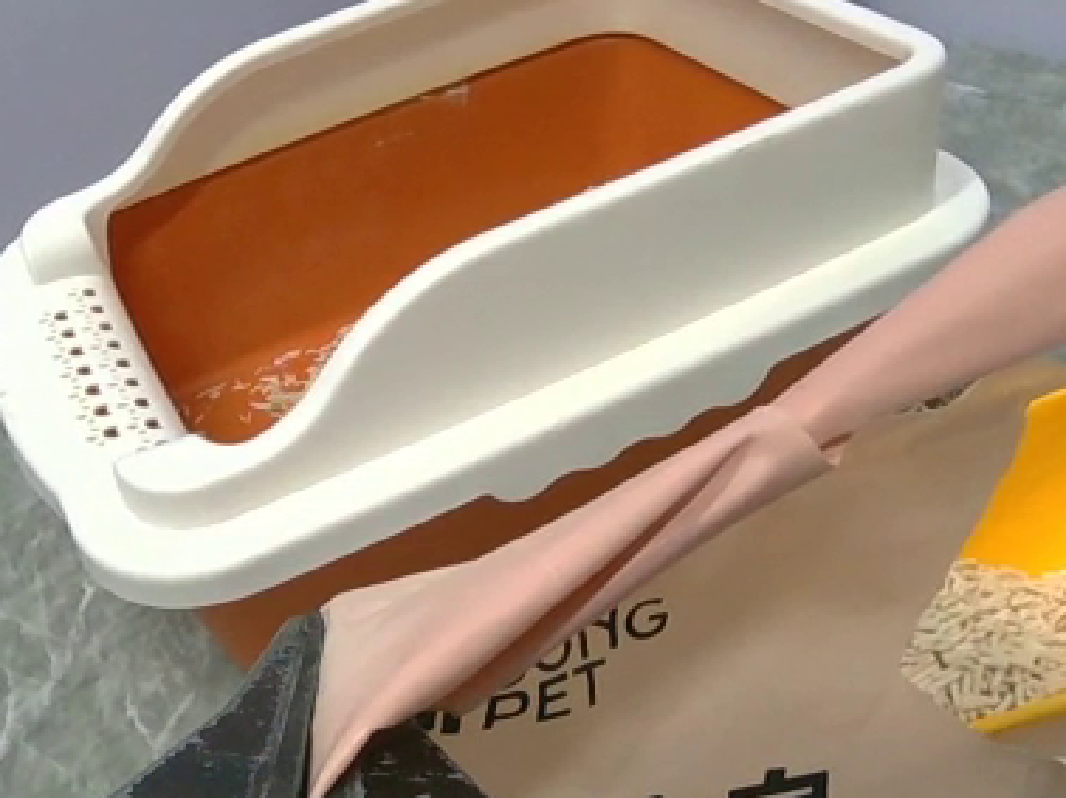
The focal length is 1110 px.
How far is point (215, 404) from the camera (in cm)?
59.5
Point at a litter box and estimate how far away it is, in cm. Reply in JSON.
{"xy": [455, 252], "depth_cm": 35.7}
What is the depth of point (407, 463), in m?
0.377
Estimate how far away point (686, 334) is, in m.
0.400
